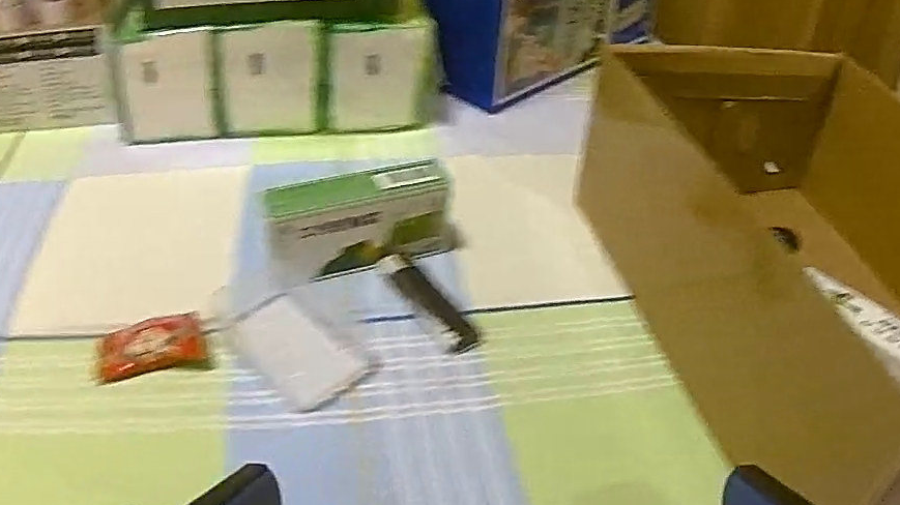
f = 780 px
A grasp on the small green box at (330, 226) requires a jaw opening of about 6.0 cm.
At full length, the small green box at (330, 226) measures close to 11.5 cm.
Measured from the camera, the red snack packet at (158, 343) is 41.1 cm away.
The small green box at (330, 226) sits 46.2 cm from the camera.
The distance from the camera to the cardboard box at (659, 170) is 44.1 cm.
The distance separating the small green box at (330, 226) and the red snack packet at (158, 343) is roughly 12.6 cm.
